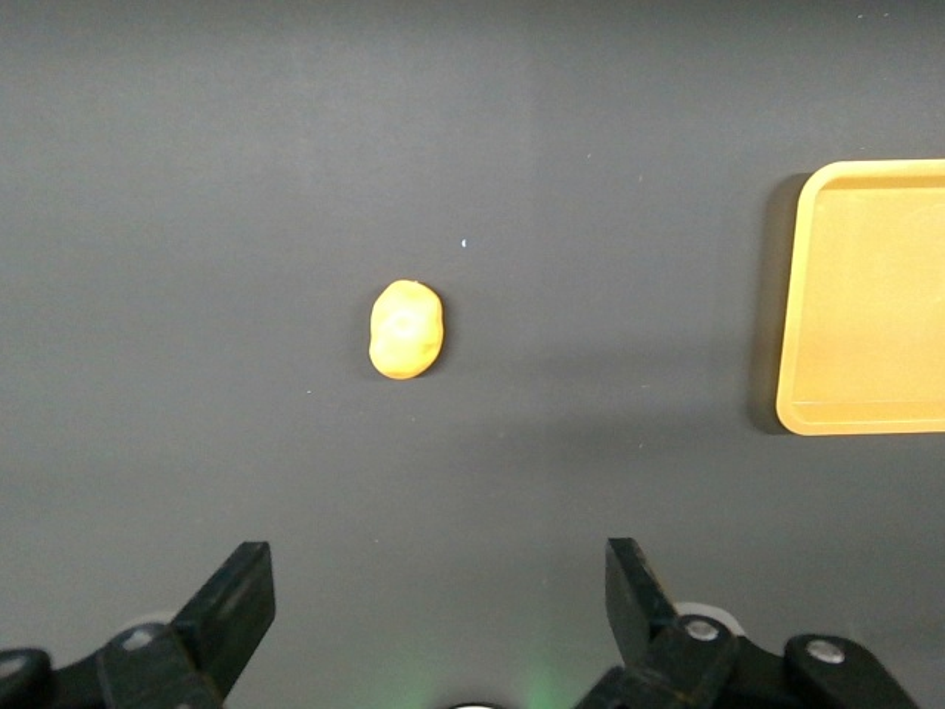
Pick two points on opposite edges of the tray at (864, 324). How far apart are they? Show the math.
True size ≈ 26.3 cm
Edge pixels: (860, 163), (860, 433)
Size in the image = 433 - 163 = 270 px
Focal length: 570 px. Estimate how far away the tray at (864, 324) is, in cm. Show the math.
Depth = focal length × true size / size in the image = 570 × 26.3 / 270 = 55.5 cm
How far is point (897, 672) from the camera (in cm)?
67.7
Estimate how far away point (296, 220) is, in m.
0.548
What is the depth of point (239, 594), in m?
0.130
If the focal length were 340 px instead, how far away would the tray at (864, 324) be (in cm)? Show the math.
Depth = focal length × true size / size in the image = 340 × 26.3 / 270 = 33.1 cm
